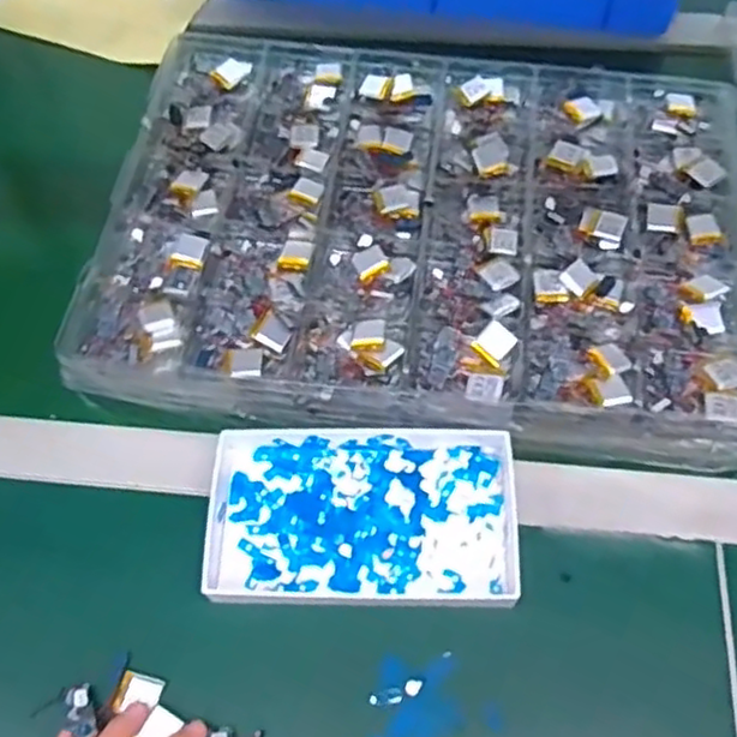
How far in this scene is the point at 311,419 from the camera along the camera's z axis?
0.486m

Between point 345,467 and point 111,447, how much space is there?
28.0cm

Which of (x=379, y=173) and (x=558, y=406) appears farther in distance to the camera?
(x=379, y=173)

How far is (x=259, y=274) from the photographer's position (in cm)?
52.2

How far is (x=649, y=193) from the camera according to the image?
543 millimetres

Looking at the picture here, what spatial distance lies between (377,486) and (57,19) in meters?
0.563

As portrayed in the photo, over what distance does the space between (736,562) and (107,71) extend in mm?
682

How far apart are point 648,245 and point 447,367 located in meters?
0.170

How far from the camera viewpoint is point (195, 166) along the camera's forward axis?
56.6 centimetres

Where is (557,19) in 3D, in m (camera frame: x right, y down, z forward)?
(0.165, -0.305, 0.680)

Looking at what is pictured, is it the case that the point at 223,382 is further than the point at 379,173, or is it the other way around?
the point at 379,173

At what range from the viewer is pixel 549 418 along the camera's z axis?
46.5 cm

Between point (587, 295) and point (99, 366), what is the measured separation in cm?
31.3

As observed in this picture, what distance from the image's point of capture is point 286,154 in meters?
0.575

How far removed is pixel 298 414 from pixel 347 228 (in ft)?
0.459

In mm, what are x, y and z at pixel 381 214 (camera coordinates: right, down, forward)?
(9, -108, 547)

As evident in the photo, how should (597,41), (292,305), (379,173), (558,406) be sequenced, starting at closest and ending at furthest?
(558,406), (292,305), (379,173), (597,41)

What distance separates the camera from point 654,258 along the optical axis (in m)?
0.519

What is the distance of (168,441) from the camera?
0.695 meters

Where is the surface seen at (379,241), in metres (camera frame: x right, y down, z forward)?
(0.008, -0.086, 0.530)

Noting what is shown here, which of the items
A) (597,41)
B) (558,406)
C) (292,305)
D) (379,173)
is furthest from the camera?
(597,41)

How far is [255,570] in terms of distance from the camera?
457 mm

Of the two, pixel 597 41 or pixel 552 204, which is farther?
pixel 597 41
